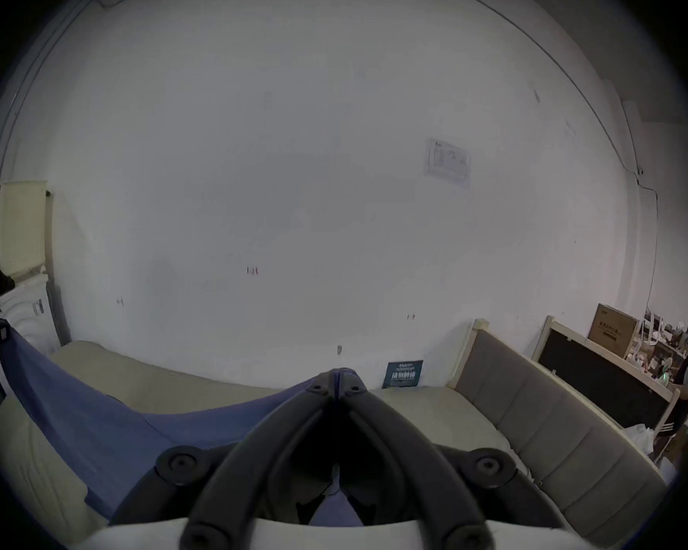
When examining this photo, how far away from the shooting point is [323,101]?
609 millimetres

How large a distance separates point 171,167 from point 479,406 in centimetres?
149.1

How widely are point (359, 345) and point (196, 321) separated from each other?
2.097 feet

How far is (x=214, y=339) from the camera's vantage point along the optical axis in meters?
0.730

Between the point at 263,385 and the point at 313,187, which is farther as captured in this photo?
the point at 263,385

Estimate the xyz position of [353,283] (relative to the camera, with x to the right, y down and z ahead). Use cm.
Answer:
(3.5, 3.0, 77.3)

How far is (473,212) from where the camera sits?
79.1 cm

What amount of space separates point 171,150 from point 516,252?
1544 mm

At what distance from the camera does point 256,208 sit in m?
0.661

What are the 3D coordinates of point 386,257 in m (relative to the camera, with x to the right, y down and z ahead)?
(0.150, -0.063, 0.771)

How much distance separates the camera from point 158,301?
0.657 meters

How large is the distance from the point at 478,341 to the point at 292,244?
857mm

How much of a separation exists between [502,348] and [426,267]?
450mm

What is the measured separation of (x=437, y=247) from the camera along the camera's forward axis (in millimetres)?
796

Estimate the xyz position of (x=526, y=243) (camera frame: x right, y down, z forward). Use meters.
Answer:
(0.935, -0.164, 0.876)

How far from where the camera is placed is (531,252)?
89.5 centimetres

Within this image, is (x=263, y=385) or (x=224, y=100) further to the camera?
(x=263, y=385)

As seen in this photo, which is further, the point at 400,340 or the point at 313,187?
the point at 400,340

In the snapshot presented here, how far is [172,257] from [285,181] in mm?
491

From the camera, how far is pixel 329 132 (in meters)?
0.641

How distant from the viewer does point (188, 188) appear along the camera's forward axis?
598mm
